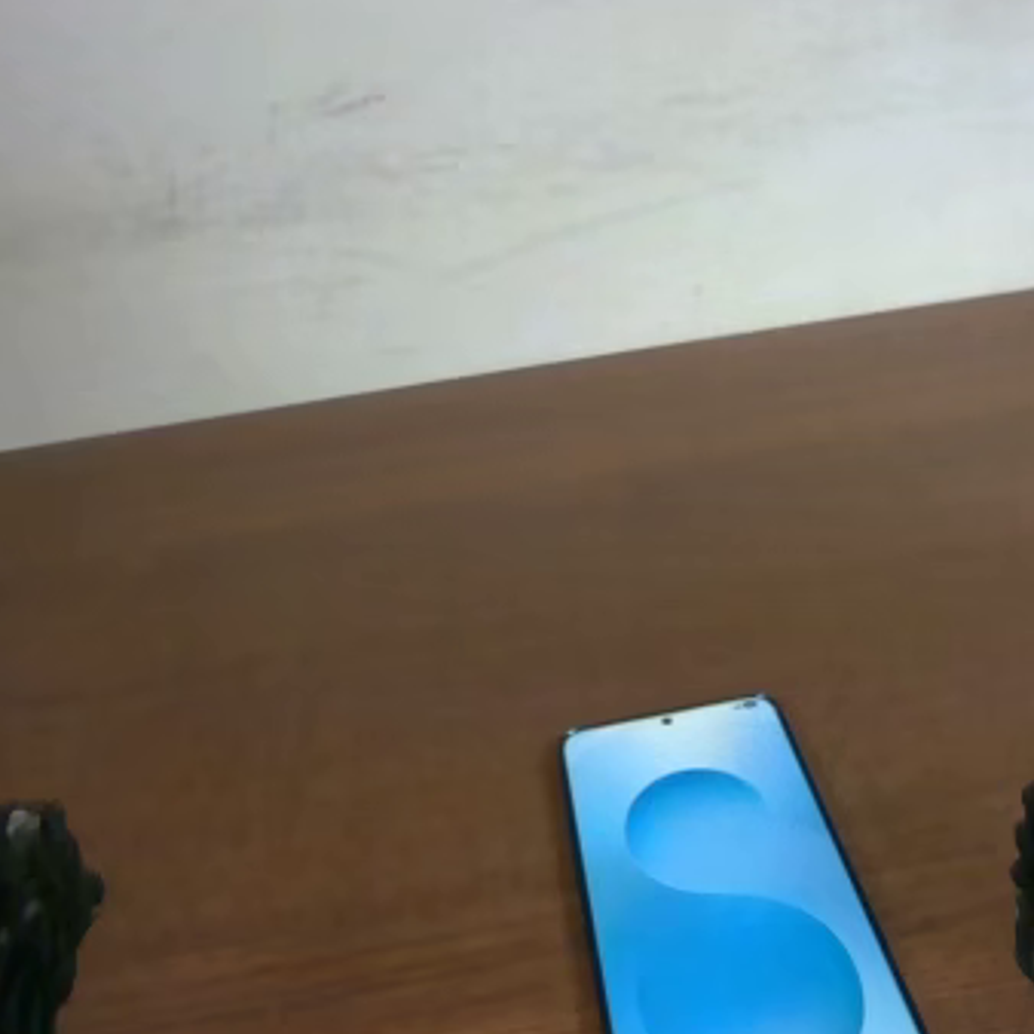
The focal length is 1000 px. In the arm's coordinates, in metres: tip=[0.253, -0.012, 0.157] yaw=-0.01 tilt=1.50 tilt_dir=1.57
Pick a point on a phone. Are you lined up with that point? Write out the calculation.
Phone: at (735, 940)
Where the gripper would land if it went straight down: below the image
Offset right in the image ≈ 0.027 m
Offset up in the image ≈ 0.102 m
Image right, in the arm's axes = (cos(yaw), sin(yaw)) = (cos(-0.01), sin(-0.01)) = (1.000, -0.010)
Image up, in the arm's axes = (-sin(yaw), cos(yaw)) = (0.010, 1.000)
Move = offset right × image right + offset up × image up = 0.027 × (1.000, -0.010) + 0.102 × (0.010, 1.000) = (0.028, 0.102) m
New position = tip + move = (0.253, -0.012) + (0.028, 0.102) = (0.281, 0.090) m
Length of the move = √(0.028² + 0.102²) = 0.106 m
Lined up (within 0.02 m)? 0.106 ≥ 0.02, so no
